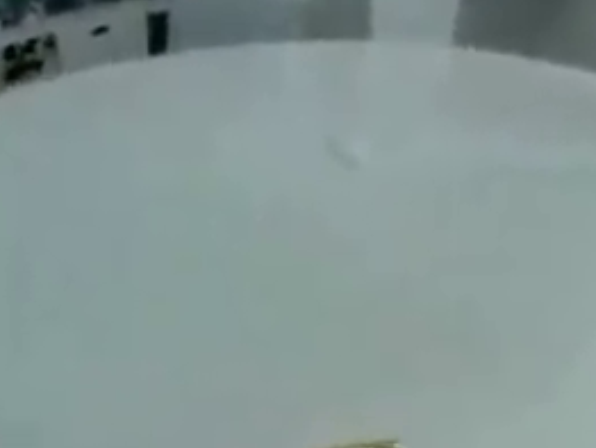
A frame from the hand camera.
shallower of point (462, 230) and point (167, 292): point (167, 292)
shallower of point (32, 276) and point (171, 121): point (32, 276)
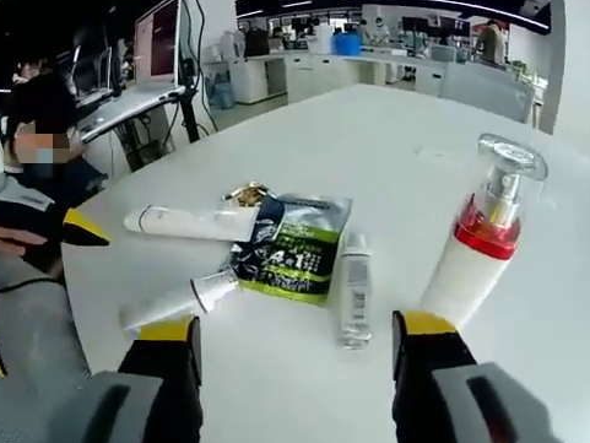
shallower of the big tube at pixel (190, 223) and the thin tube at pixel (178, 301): the thin tube
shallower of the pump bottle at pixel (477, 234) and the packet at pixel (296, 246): the pump bottle
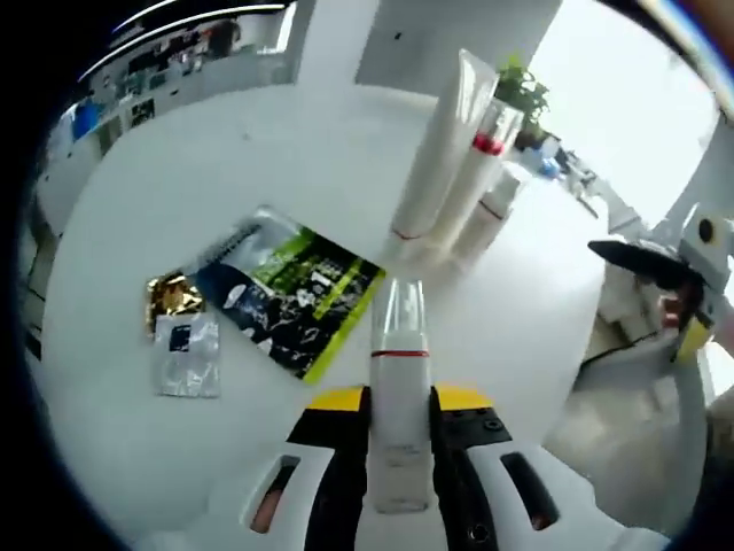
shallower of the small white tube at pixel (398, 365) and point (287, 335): the small white tube at pixel (398, 365)
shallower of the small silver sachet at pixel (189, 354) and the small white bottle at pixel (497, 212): the small silver sachet
